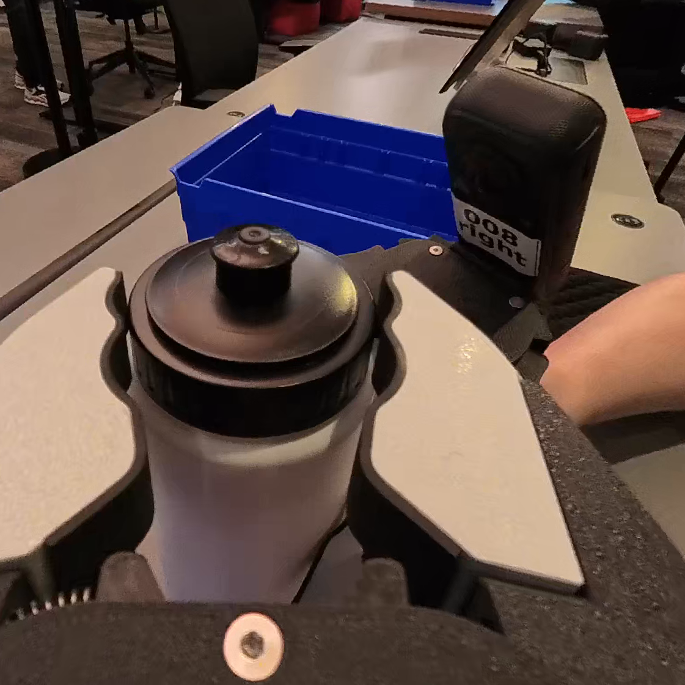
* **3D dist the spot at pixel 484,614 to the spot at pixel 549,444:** 3.0 cm
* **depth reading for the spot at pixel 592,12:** 182.9 cm
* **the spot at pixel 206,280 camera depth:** 11.7 cm
